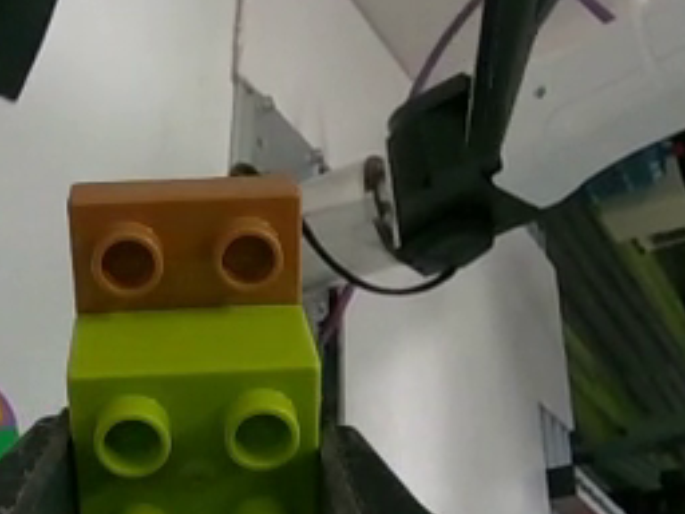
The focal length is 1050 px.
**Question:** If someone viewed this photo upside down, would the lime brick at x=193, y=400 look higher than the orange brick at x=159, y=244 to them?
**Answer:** yes

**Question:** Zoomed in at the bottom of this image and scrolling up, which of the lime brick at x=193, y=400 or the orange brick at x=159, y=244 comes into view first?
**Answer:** the lime brick

